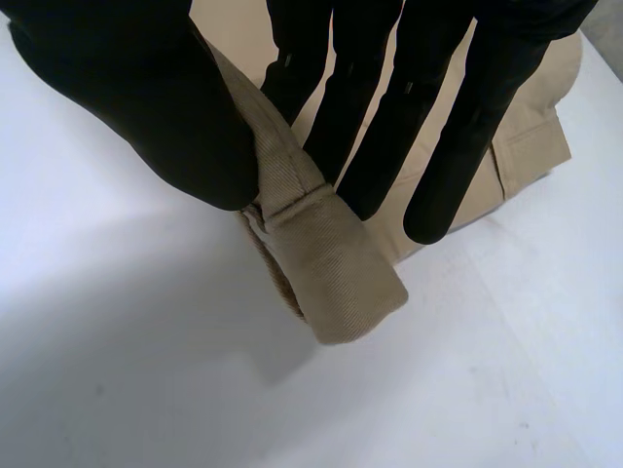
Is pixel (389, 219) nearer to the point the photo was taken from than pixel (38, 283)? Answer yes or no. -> no
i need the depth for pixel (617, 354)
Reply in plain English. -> In this image, the depth of pixel (617, 354) is roughly 287 millimeters.
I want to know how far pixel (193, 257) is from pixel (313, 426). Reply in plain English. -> The estimated distance from pixel (313, 426) to pixel (193, 257) is 94 millimeters.
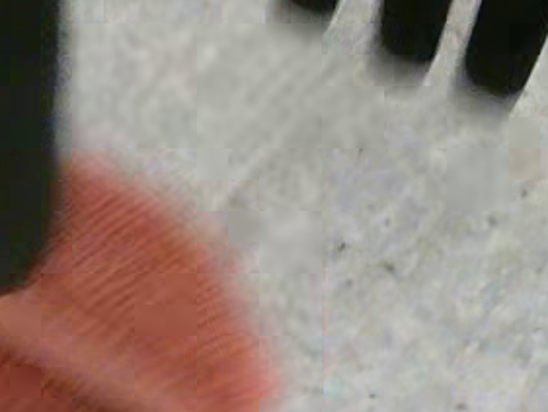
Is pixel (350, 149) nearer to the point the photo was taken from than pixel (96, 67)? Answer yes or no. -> yes
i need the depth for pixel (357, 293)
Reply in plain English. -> In this image, the depth of pixel (357, 293) is roughly 543 millimeters.
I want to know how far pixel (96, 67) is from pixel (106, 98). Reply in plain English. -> The estimated distance from pixel (106, 98) to pixel (96, 67) is 31 millimeters.
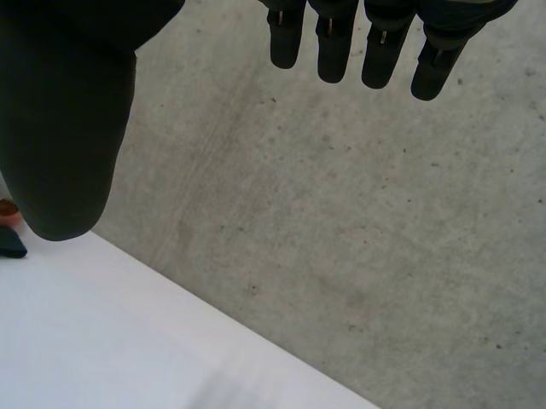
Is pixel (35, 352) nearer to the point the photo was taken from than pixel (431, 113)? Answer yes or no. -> yes
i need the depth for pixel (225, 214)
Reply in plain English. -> In this image, the depth of pixel (225, 214) is roughly 683 millimeters.
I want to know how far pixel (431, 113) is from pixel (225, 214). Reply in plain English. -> The estimated distance from pixel (225, 214) to pixel (431, 113) is 430 millimeters.
